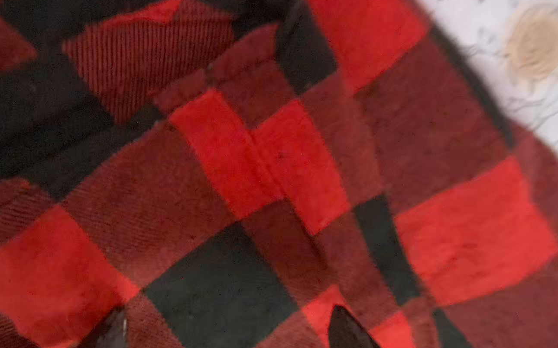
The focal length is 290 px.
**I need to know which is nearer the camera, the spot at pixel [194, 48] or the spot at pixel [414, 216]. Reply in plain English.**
Should be the spot at pixel [194, 48].

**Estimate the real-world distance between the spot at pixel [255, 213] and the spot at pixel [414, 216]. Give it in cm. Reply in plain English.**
Estimated: 5.6 centimeters.

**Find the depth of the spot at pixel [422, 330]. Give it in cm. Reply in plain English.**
12.4 centimeters.

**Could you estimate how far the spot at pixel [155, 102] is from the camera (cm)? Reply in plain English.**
7.9 centimeters, roughly.

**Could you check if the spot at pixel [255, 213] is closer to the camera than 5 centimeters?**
no

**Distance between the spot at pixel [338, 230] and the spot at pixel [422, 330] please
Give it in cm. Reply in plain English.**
Somewhere around 5.4 centimeters.

